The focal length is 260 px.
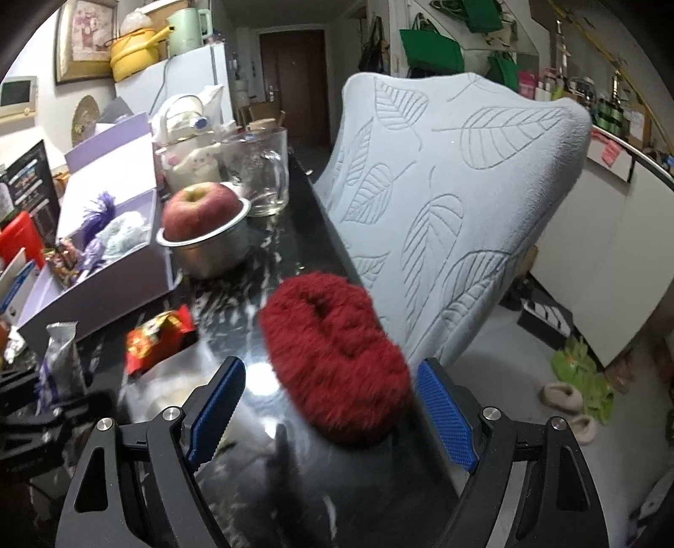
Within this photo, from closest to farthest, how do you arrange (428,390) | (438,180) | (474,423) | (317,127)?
(474,423), (428,390), (438,180), (317,127)

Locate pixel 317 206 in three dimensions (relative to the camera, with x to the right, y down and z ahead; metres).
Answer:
(-0.019, -0.110, 0.340)

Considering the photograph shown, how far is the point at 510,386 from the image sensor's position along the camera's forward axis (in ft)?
2.679

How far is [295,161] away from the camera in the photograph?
52.0cm

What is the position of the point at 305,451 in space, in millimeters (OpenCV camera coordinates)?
(-15, 92, 125)

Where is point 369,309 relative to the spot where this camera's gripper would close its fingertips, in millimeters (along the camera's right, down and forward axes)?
(21, -24, 19)

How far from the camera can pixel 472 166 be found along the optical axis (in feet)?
0.706

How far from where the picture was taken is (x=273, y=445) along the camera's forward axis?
127 millimetres

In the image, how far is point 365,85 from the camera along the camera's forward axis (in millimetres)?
355

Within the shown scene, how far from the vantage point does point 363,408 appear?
0.350 ft

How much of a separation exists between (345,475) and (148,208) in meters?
0.443

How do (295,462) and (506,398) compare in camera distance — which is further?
(506,398)

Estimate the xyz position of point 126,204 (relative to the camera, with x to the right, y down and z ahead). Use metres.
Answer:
(-0.330, -0.134, 0.305)

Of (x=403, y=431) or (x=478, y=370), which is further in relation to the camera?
(x=478, y=370)

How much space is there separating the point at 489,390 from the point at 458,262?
2.903ft

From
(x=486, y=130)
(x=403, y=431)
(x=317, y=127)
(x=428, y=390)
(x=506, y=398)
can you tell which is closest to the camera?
(x=428, y=390)

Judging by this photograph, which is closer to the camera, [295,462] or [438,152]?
[295,462]

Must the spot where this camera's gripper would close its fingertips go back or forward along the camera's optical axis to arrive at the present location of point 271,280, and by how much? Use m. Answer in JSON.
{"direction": "forward", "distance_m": 0.102}

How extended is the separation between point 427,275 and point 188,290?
25.0 cm

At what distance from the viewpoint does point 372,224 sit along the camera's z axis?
1.208ft

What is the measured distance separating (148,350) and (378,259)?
0.294 m

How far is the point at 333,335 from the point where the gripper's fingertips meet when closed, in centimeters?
1.2

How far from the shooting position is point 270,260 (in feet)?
0.835

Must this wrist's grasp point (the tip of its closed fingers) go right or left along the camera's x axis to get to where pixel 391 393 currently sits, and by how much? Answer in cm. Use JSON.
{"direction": "right", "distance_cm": 2.7}

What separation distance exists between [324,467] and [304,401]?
47 mm

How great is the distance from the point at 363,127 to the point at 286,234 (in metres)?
0.257

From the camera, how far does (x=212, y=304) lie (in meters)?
0.212
